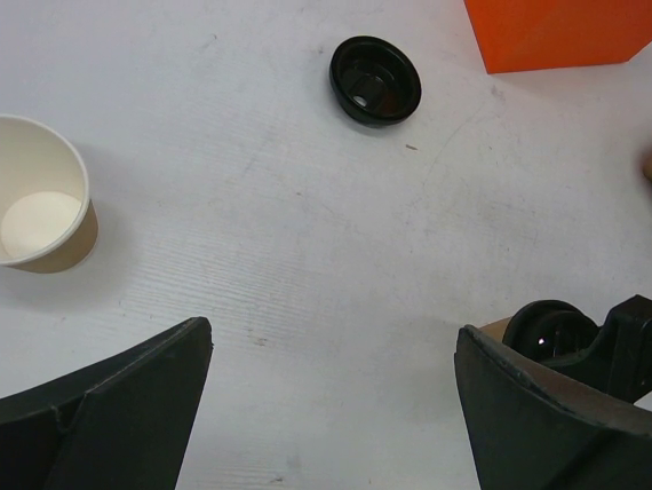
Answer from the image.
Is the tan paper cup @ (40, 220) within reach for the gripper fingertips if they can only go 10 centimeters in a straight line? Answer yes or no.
No.

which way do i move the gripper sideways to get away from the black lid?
Left.

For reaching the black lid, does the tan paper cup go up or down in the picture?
Up.

